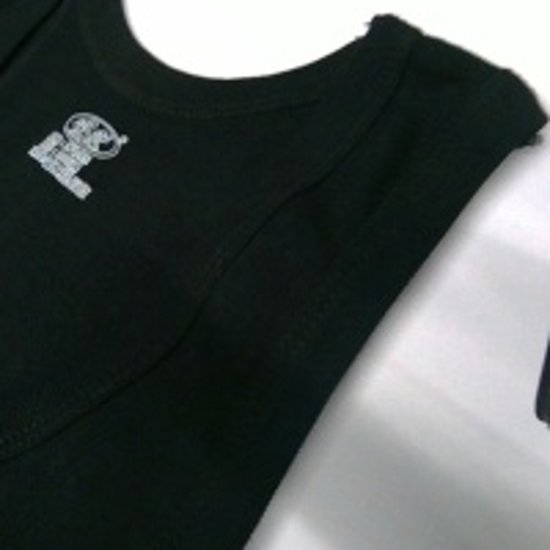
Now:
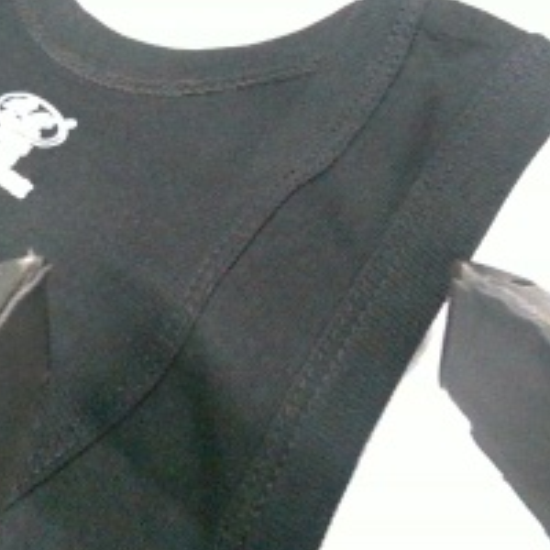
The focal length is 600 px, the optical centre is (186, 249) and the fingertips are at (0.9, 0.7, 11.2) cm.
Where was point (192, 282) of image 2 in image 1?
[206, 268]
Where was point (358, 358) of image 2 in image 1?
[328, 329]
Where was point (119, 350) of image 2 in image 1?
[150, 318]
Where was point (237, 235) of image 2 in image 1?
[243, 232]
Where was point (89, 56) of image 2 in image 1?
[140, 84]
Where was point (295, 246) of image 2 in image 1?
[286, 241]
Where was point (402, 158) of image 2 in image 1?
[382, 172]
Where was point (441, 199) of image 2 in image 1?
[407, 207]
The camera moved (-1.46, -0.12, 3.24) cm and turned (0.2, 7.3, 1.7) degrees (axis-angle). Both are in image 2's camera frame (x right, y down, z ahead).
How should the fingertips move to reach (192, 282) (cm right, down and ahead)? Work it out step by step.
Match in image 1: (206, 268)
Lens distortion: small
With the camera's turn undone = (206, 268) rotated by (-0.2, -7.3, -1.7) degrees = (130, 271)
Disparity in x = 130 - 192 = -62 px
Pixels from centre = 130 - 186 = -56 px
Depth = (focal length * move right - pixels from centre * move ahead) / disparity = (600 * (-1.46) - (-56) * 3.24) / (-62) = (-876 - (-181.44)) / (-62) = -694.56 / (-62) = 11.2 cm
Right of the camera = (x - centre x) * depth / focal length = (192 - 186) * 11.2 / 600 = 0.1 cm
Down from the camera = (y - centre y) * depth / focal length = (282 - 249) * 11.2 / 600 = 0.6 cm
From the fingertips = (right, down, depth) - fingertips = (0.1, 0.6, 11.2) - (0.9, 0.7, 11.2) = (-0.8, -0.1, 0.0) cm
If I closed now, would that point be between the fingertips? yes
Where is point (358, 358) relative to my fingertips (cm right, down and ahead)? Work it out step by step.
Match in image 1: (328, 329)
Lens distortion: small
With the camera's turn undone = (328, 329) rotated by (-0.2, -7.3, -1.7) degrees = (252, 326)
Disparity in x = 252 - 358 = -106 px
Pixels from centre = 252 - 186 = 66 px
Depth = (focal length * move right - pixels from centre * move ahead) / disparity = (600 * (-1.46) - 66 * 3.24) / (-106) = (-876 - 213.84) / (-106) = -1089.84 / (-106) = 10.3 cm
Right of the camera = (x - centre x) * depth / focal length = (358 - 186) * 10.3 / 600 = 3.0 cm
Down from the camera = (y - centre y) * depth / focal length = (358 - 249) * 10.3 / 600 = 1.9 cm
From the fingertips = (right, down, depth) - fingertips = (3.0, 1.9, 10.3) - (0.9, 0.7, 11.2) = (2.1, 1.2, -0.9) cm
If I closed now, would that point be between the fingertips? maybe
